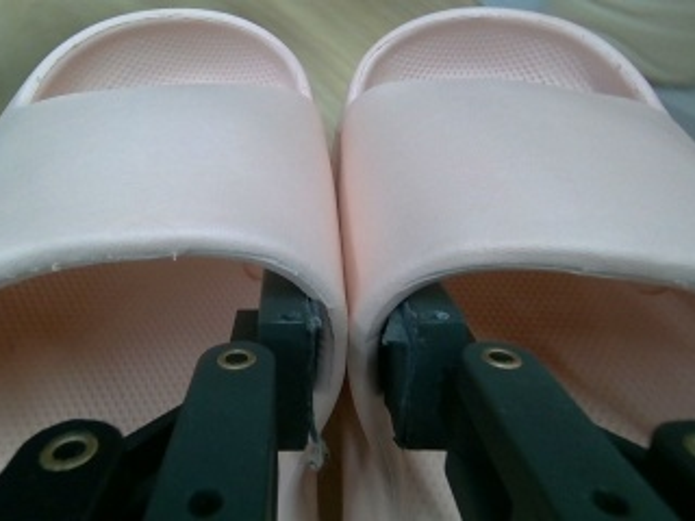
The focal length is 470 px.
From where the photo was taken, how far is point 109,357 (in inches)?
6.27

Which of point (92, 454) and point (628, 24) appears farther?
point (628, 24)

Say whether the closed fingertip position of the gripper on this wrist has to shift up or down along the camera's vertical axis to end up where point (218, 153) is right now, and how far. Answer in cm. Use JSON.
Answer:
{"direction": "up", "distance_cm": 2.9}

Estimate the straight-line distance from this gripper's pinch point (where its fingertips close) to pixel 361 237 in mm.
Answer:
17

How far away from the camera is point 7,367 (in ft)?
0.42

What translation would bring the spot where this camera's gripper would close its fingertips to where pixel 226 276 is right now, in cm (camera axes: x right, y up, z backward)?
(-4.4, 0.0, -6.2)

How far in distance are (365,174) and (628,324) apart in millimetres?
101

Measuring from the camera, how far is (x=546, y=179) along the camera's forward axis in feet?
0.31

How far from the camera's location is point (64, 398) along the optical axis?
0.14m

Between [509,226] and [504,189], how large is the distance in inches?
0.43

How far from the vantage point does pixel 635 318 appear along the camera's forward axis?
0.508ft

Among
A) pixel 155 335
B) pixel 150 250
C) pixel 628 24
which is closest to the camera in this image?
pixel 150 250

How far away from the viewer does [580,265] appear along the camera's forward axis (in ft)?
0.27

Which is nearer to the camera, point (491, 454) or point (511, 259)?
point (491, 454)

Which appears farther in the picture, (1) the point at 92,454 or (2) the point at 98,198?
(2) the point at 98,198

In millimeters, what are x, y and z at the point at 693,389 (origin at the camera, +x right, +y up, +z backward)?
(92, -35, -135)

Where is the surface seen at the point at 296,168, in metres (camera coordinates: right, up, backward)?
(-0.012, 0.021, -0.107)

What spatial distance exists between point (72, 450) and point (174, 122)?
0.236ft

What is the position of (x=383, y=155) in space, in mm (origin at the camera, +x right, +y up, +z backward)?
(9, 26, -118)

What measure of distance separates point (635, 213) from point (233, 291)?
128 mm

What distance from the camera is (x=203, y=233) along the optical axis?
79 millimetres

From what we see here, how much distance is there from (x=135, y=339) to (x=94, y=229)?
10.0 centimetres

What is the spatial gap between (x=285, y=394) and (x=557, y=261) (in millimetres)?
50

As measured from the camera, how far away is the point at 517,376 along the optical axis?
0.223ft

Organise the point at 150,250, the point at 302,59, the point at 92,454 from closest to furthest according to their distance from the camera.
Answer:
the point at 92,454 → the point at 150,250 → the point at 302,59

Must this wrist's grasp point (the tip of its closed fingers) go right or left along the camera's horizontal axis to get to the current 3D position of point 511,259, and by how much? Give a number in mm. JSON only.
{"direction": "right", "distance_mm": 29}

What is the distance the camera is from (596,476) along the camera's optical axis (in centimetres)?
5.0
